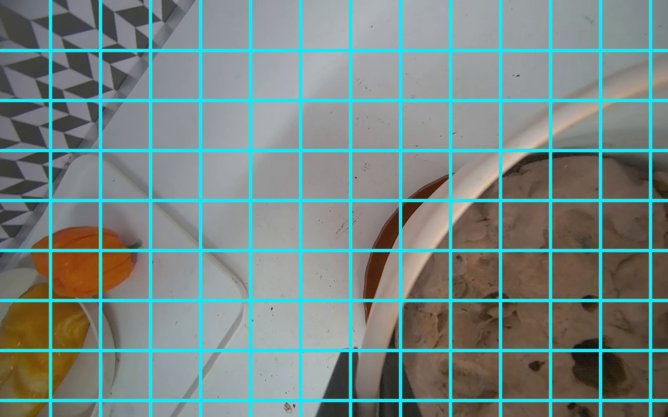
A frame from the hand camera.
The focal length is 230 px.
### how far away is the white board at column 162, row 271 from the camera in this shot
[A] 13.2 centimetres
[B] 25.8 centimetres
B

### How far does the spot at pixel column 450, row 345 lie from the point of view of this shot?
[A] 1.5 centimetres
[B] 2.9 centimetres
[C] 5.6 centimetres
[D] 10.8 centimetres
D

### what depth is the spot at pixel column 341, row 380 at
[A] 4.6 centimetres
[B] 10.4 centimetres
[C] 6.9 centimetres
C

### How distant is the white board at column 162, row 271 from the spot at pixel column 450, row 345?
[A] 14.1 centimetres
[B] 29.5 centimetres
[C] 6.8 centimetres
B

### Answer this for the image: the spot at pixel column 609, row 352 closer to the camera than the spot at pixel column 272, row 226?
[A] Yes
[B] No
A

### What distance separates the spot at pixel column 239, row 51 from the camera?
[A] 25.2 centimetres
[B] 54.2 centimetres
A

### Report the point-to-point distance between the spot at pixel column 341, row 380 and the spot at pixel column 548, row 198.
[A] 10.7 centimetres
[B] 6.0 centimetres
A

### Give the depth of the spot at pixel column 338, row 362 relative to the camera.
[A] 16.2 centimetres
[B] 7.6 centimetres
B

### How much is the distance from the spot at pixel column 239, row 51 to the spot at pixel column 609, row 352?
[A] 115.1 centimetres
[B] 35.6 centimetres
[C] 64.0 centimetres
B

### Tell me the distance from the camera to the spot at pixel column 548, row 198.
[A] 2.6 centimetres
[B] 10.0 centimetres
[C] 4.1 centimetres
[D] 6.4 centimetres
B

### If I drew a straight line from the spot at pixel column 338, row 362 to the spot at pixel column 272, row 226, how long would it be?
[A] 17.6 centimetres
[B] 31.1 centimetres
A

